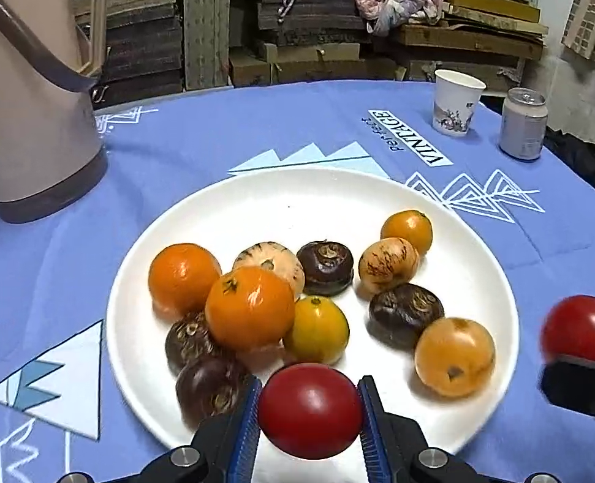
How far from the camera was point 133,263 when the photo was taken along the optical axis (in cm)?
23.8

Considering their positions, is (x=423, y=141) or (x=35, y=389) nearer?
(x=35, y=389)

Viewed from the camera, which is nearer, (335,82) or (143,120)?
(143,120)

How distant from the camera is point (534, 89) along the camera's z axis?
1.436 meters

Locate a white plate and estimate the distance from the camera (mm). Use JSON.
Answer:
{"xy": [479, 266], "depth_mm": 248}

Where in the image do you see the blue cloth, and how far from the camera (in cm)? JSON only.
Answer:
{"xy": [2, 303], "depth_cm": 25.3}

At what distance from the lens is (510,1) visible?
1163 mm

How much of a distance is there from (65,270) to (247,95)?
0.410 m

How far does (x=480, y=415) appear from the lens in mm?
156

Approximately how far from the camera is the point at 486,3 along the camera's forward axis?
1.161 m

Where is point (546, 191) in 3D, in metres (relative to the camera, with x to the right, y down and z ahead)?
(0.305, -0.072, 0.392)

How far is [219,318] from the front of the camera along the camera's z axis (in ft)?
0.582

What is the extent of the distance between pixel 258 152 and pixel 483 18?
52.01 inches

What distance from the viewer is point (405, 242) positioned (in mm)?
235

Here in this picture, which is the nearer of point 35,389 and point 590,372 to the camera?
point 590,372

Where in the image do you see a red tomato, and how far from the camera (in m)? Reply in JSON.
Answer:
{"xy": [309, 412], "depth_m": 0.095}

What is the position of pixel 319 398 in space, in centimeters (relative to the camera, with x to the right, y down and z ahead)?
(0.6, 4.3, 9.8)

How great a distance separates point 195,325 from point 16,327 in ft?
0.560

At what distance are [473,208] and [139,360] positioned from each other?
330 mm

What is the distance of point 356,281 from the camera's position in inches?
10.29
